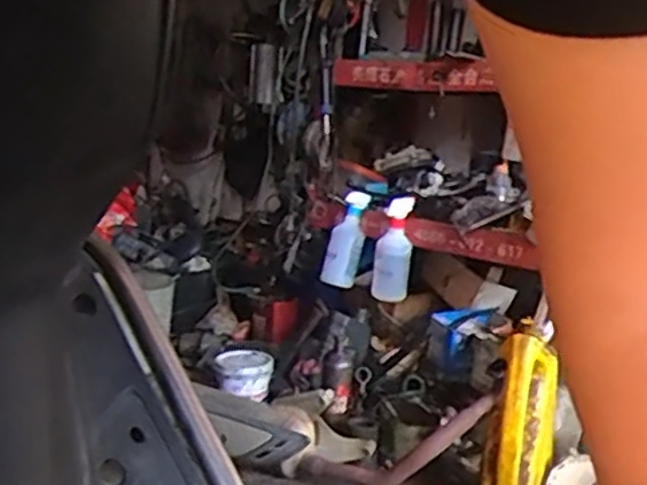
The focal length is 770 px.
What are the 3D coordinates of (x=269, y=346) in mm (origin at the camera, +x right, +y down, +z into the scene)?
(-121, 234, 1735)

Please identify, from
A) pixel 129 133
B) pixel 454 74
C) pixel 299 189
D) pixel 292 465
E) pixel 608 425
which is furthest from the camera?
pixel 299 189

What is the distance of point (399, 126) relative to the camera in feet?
6.236

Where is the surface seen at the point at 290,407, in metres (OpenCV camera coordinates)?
(-0.055, 0.274, 1.276)

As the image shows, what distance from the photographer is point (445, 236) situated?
59.23 inches

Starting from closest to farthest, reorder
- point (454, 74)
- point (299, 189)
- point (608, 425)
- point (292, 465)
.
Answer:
point (608, 425) → point (292, 465) → point (454, 74) → point (299, 189)

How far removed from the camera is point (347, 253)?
161.1 centimetres

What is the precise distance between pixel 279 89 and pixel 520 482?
3.780 feet

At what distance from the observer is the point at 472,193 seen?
1.570 m

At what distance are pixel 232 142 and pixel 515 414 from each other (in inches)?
50.60

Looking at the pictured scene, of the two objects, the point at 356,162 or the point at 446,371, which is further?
the point at 356,162

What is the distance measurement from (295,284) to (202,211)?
37.66 inches

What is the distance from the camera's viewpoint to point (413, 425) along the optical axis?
1.357 metres

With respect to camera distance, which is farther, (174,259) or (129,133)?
(174,259)

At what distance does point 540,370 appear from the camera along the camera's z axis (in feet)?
3.869

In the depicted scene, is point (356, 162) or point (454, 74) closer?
point (454, 74)

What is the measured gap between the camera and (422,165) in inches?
68.58

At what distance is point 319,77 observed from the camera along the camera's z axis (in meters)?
1.655

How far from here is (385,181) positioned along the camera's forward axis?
5.669 ft

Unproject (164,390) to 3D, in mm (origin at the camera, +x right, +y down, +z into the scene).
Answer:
(-109, 101, 528)

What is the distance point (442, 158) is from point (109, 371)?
1350 mm

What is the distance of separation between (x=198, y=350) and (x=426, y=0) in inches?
38.90

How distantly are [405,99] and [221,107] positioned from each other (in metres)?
0.671
